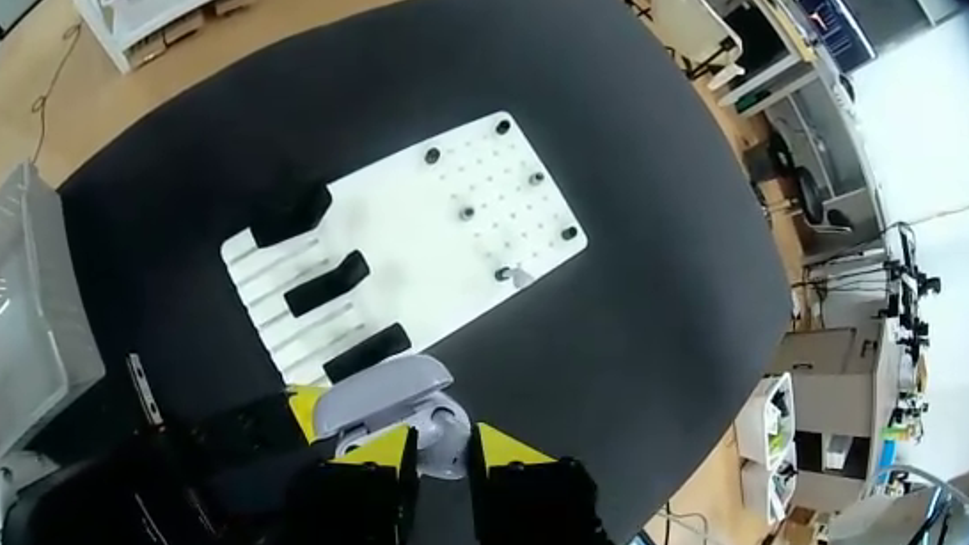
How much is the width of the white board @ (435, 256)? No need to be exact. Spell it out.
six inches

